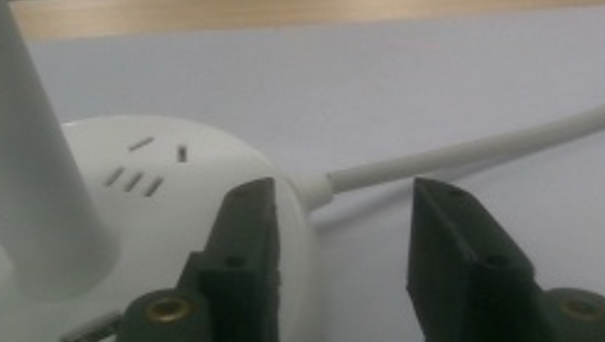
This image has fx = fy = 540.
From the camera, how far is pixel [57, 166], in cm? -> 10.1 cm
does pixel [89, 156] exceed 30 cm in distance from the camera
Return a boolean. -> false
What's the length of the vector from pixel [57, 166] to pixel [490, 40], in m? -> 0.199 m
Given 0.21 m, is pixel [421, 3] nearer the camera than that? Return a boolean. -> false
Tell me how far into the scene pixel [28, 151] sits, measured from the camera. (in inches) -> 3.7 in
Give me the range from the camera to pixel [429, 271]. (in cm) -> 9.4 cm
